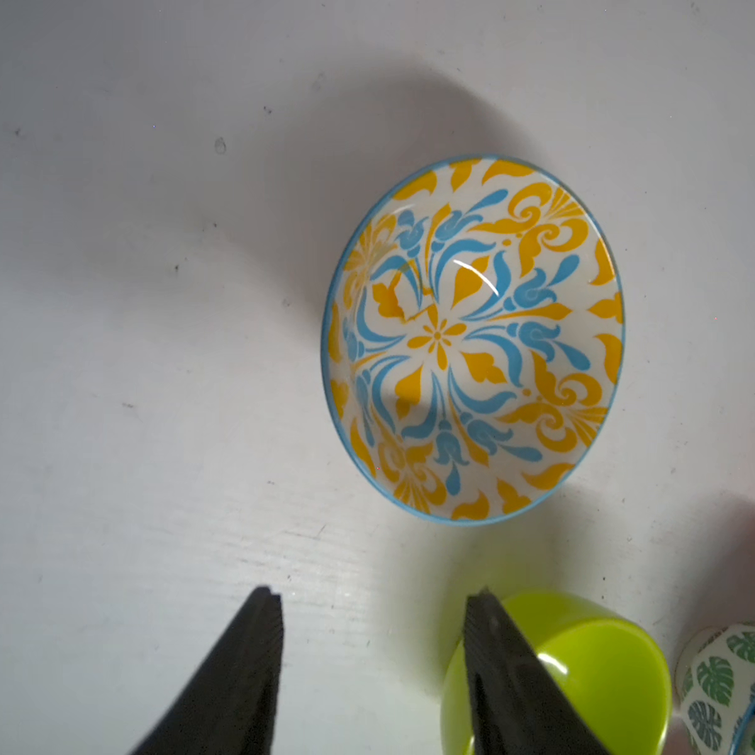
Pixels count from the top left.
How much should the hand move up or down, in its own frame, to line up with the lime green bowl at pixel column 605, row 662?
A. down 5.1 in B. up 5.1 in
A.
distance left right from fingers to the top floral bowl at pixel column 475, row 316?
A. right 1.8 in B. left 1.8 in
A.
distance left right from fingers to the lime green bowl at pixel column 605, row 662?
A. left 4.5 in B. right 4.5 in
B.
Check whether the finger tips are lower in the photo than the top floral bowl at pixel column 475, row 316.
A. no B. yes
B.
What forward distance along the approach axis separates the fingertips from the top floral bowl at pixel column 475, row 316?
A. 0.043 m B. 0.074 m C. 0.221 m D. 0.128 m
D.
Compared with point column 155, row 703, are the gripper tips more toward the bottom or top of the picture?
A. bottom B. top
B.
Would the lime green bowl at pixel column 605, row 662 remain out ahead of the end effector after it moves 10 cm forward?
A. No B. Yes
A.
